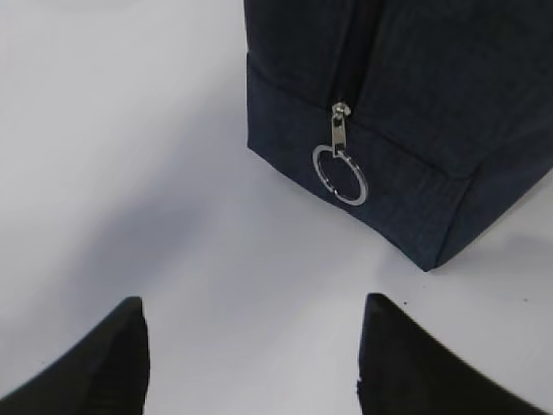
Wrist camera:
Q: Would a gripper nudging the bag at (x=418, y=114) straight to the image's closest side edge push it left or right?
A: right
Q: If the camera pans steadily, which direction, right or left, keeps the bag at (x=418, y=114) in view the longest?
A: right
